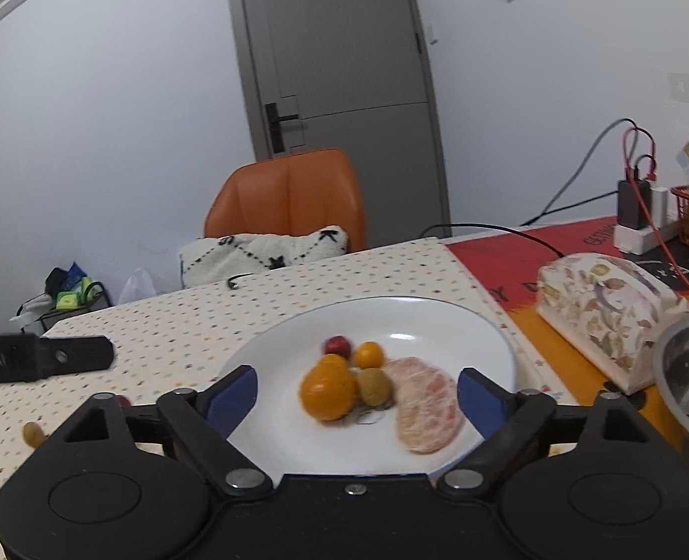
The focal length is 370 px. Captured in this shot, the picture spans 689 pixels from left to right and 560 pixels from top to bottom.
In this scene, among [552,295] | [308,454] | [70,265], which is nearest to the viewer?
[308,454]

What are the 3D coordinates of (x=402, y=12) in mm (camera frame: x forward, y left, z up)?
(1435, -267, 1285)

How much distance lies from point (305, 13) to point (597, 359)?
5.851 ft

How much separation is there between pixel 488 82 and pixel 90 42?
1893 mm

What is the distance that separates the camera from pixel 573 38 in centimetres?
61.6

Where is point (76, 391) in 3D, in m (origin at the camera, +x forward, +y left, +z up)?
(0.327, 0.304, -0.125)

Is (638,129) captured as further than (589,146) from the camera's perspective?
No

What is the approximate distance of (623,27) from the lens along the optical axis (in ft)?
1.480

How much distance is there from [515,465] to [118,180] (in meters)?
1.983

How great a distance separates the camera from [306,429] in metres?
0.239

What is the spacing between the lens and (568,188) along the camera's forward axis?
33.25 inches

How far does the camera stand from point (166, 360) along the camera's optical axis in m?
0.366

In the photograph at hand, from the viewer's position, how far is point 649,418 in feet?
0.568

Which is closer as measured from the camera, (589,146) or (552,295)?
(552,295)

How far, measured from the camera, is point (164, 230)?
1694 millimetres

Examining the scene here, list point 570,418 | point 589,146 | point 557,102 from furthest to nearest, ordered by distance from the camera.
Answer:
point 557,102, point 589,146, point 570,418

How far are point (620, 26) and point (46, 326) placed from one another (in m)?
2.726

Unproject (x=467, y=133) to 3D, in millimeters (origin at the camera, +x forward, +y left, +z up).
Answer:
(1386, -499, 604)

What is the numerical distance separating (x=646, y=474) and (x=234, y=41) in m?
1.873

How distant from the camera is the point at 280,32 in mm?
1420

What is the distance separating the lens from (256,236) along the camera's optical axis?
0.923m

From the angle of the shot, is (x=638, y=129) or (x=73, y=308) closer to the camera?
(x=638, y=129)

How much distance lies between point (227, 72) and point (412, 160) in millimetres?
986
